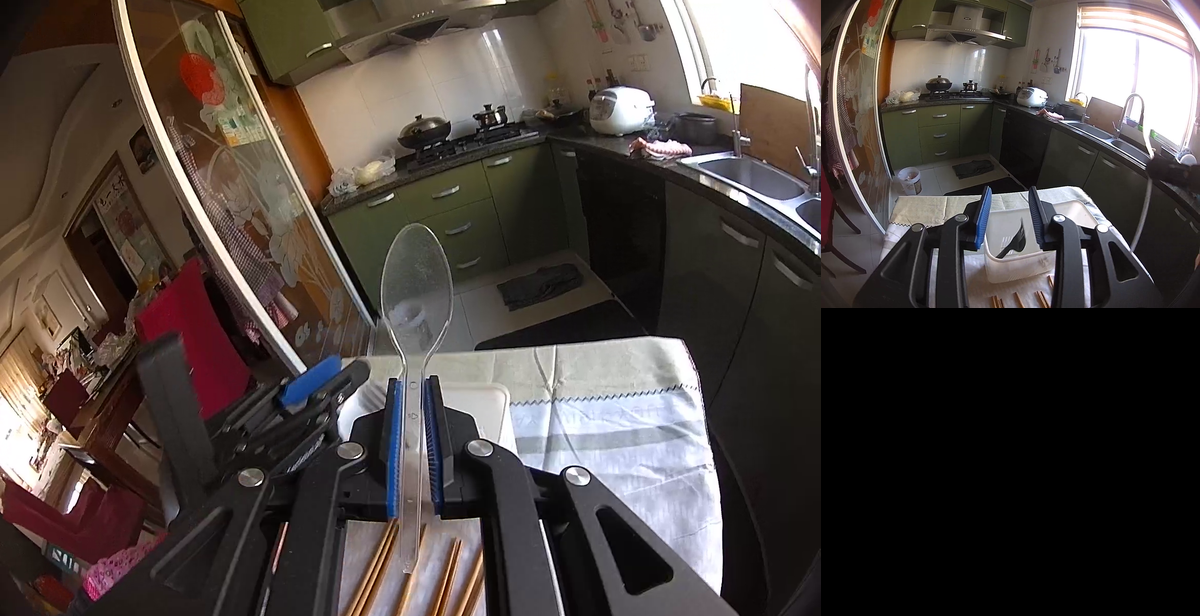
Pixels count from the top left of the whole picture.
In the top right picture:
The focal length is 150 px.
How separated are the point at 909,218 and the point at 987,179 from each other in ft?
4.355

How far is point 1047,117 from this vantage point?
107.3 centimetres

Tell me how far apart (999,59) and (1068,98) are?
128.5cm

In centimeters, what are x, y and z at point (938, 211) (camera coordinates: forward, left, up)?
(31.6, 17.8, -14.2)

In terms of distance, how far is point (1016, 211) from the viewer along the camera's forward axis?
170 millimetres

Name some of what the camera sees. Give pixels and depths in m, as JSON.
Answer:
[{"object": "basket", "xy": [1018, 268], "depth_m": 0.133}]

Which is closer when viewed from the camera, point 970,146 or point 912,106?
point 912,106

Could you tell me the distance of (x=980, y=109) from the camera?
5.276ft

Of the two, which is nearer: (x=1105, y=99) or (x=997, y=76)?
(x=1105, y=99)

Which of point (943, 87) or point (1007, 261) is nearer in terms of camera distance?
point (1007, 261)

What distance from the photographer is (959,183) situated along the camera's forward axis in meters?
1.477

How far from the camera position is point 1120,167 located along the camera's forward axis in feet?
2.152

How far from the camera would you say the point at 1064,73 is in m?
1.399

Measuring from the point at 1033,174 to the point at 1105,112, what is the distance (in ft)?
3.006

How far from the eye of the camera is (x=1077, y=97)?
143.2cm

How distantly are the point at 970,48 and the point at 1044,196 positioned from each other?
6.988 feet

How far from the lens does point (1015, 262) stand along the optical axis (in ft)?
0.375

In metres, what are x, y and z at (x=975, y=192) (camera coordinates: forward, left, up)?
(1.389, 0.336, -0.374)
